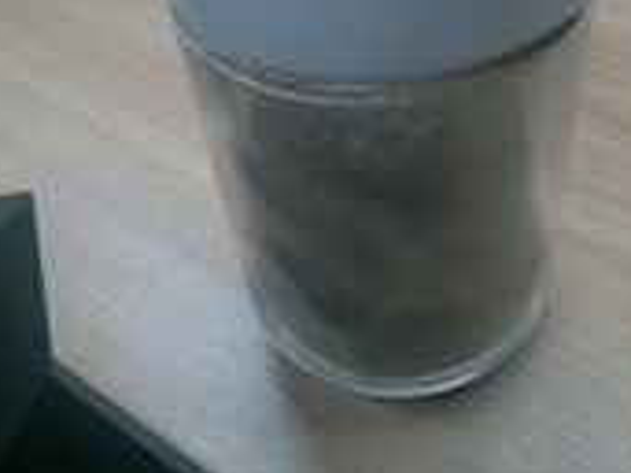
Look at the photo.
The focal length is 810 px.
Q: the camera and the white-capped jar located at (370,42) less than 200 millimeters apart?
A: Yes
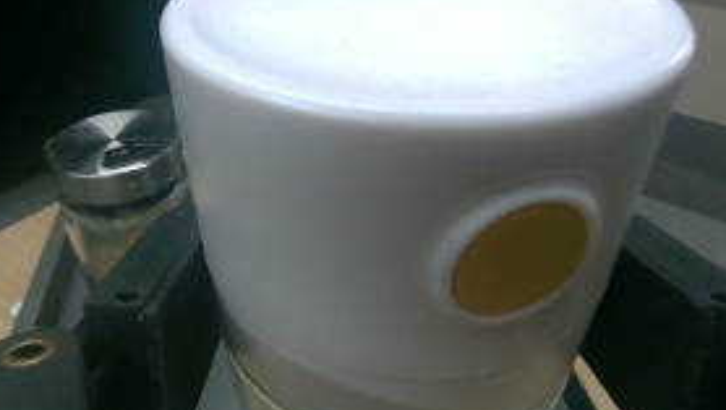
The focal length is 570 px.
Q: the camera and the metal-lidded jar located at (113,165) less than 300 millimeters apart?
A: Yes
